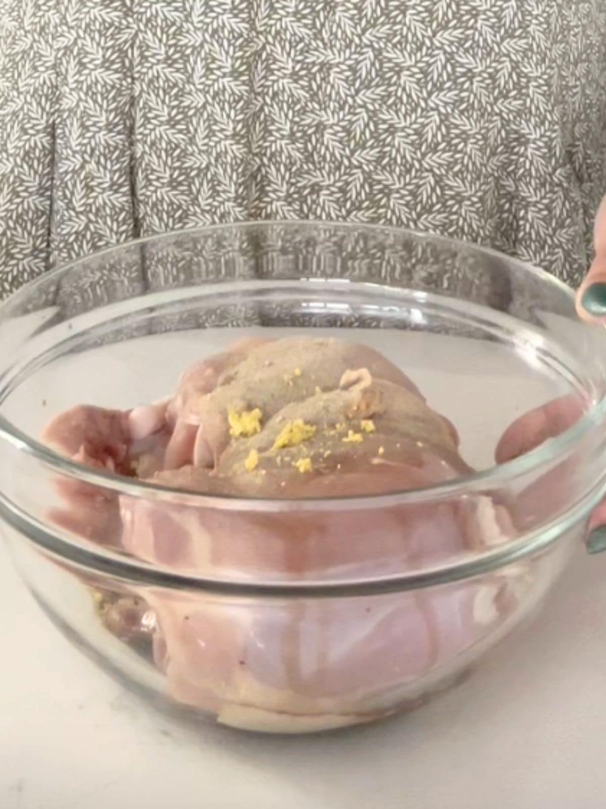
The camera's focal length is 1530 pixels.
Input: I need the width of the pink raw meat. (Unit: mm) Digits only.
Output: 170
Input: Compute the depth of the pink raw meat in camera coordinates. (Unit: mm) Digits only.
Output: 541
